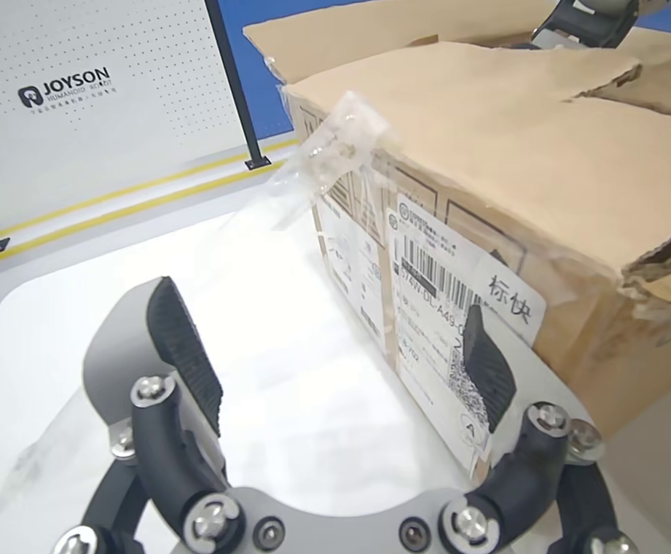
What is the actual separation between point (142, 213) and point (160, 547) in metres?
1.945

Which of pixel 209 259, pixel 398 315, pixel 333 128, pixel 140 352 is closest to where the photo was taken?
pixel 140 352

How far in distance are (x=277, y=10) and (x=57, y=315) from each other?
1.943 metres

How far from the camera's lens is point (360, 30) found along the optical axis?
0.965ft

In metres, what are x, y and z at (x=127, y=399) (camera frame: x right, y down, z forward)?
(-0.048, 0.028, 0.079)

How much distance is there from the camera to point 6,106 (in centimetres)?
150.6

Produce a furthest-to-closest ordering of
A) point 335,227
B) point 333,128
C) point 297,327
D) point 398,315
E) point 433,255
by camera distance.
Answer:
1. point 297,327
2. point 335,227
3. point 398,315
4. point 333,128
5. point 433,255

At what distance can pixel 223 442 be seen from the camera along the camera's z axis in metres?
0.223

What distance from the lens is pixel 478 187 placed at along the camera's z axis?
0.103 m

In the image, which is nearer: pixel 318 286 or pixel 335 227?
pixel 335 227

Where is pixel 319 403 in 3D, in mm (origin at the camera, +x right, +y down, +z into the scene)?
(-11, 87, 235)

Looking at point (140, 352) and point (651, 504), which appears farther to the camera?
point (651, 504)

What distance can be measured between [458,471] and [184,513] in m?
0.175

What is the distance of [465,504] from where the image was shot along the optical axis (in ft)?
0.193

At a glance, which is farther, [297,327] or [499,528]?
[297,327]

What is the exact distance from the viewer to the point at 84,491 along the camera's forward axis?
0.212 metres

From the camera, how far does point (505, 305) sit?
4.08 inches

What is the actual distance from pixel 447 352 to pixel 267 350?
0.164m

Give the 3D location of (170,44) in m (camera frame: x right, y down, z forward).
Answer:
(-0.780, -1.092, 1.637)

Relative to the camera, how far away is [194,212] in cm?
177.3

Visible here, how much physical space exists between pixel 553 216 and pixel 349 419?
0.180 metres

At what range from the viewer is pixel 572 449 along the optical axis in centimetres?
7.7

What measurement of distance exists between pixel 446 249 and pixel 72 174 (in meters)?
2.239
